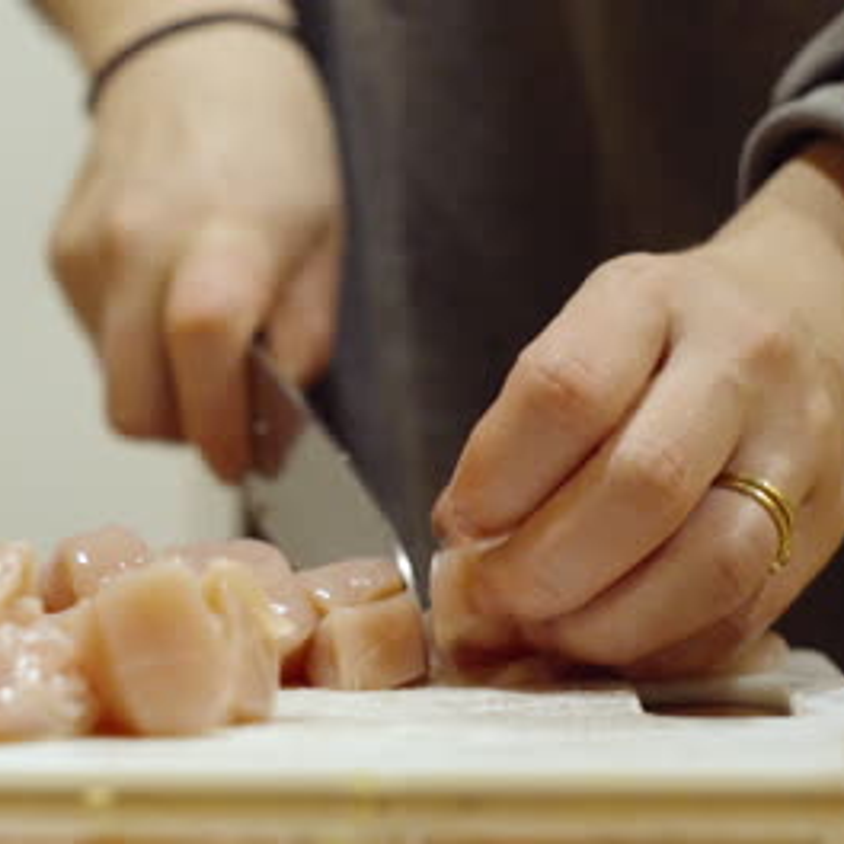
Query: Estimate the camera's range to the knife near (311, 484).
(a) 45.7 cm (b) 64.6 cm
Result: b
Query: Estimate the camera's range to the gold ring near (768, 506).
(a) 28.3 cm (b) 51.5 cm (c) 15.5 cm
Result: b
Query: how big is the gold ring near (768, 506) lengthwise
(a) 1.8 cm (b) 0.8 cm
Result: a
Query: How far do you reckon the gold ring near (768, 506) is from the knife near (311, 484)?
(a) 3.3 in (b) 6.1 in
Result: b
